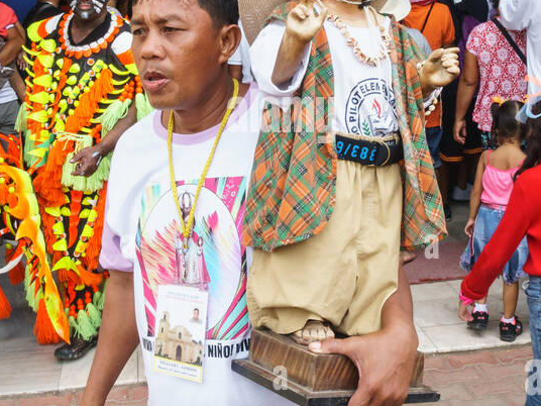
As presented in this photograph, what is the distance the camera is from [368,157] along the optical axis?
208 centimetres

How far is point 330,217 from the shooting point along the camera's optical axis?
1978mm

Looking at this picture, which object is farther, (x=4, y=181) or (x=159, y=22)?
(x=4, y=181)

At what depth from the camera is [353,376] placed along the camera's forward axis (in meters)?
1.85

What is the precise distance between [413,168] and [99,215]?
2.71m

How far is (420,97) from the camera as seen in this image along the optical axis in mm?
2261

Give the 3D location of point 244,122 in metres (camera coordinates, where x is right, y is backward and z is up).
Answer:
(-0.05, -1.94, 0.17)

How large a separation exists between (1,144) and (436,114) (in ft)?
8.72

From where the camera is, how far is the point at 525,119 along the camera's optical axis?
3.20 m

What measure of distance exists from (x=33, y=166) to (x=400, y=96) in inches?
112

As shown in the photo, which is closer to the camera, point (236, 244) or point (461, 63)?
point (236, 244)

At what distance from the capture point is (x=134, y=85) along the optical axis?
176 inches

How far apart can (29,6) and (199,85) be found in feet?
20.5

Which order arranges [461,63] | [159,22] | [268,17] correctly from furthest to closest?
[461,63] → [268,17] → [159,22]

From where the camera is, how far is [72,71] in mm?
4504

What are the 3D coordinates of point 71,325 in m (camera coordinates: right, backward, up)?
(-1.04, -4.77, -0.64)

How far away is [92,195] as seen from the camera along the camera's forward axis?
456cm

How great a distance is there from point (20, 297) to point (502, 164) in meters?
3.16

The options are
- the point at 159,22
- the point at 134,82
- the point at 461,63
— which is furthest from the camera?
the point at 461,63

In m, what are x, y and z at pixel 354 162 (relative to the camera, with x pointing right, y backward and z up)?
(0.19, -2.08, 0.09)

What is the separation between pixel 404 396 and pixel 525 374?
282 cm

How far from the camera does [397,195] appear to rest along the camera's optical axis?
216cm

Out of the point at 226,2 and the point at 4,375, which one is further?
the point at 4,375
